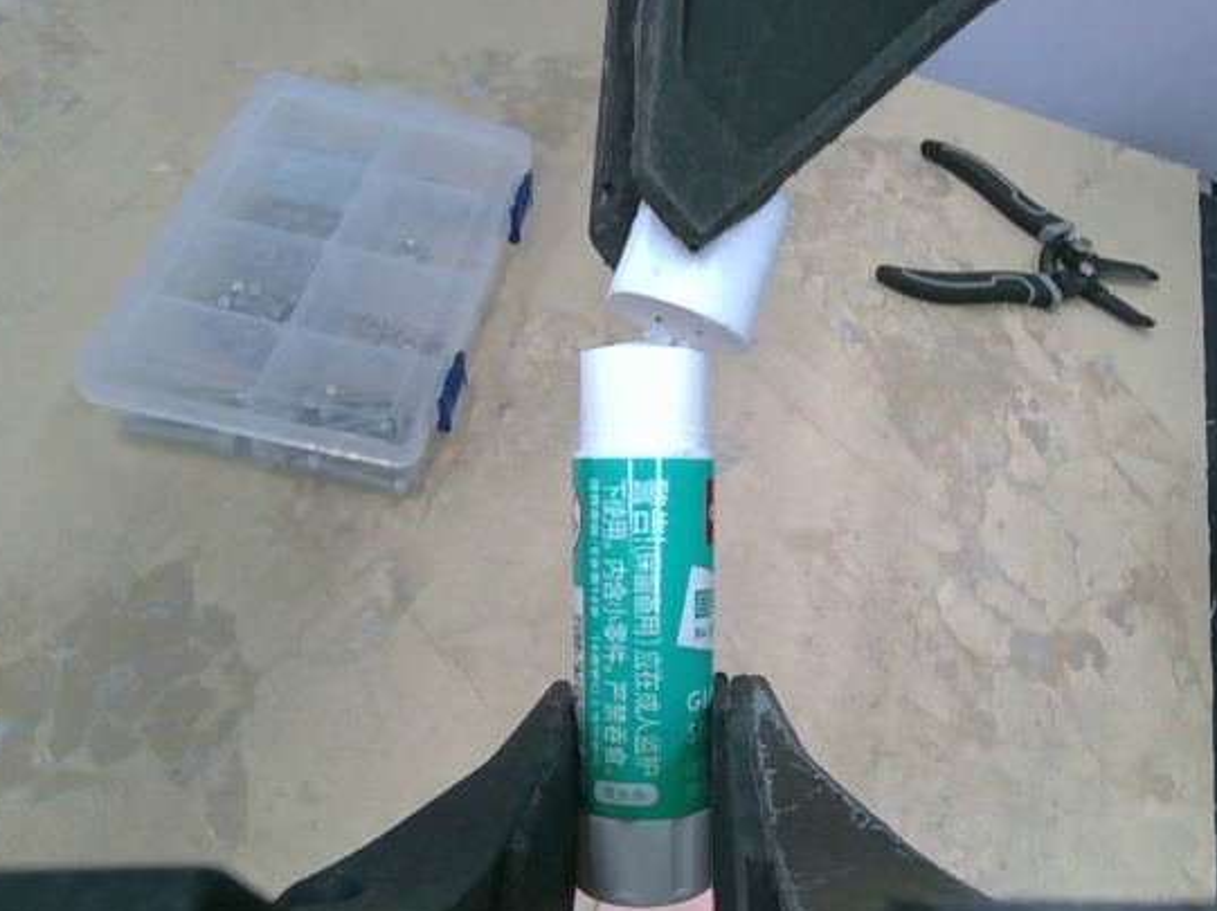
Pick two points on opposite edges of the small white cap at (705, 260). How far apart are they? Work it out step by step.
True span ≈ 1.9 cm
Endpoints: (628, 239), (769, 279)
Apparent span = √((769 − 628)² + (279 − 239)²) = 147 px
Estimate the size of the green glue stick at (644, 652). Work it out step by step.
True span ≈ 7.3 cm
Endpoints: (644, 343), (644, 905)
Apparent span = 905 − 343 = 562 px
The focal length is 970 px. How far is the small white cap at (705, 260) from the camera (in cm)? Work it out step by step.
Distance = focal length × true span ÷ apparent span = 970 × 1.9 ÷ 147 = 12.5 cm
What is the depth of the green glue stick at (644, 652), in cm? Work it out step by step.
Distance = focal length × true span ÷ apparent span = 970 × 7.3 ÷ 562 = 12.6 cm
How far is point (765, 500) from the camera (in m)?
0.446
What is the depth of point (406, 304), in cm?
41.5
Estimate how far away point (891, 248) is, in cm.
55.1
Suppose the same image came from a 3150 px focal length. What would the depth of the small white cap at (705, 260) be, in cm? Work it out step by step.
Distance = focal length × true span ÷ apparent span = 3150 × 1.9 ÷ 147 = 40.7 cm
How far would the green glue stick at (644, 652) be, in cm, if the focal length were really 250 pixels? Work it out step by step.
Distance = focal length × true span ÷ apparent span = 250 × 7.3 ÷ 562 = 3.2 cm
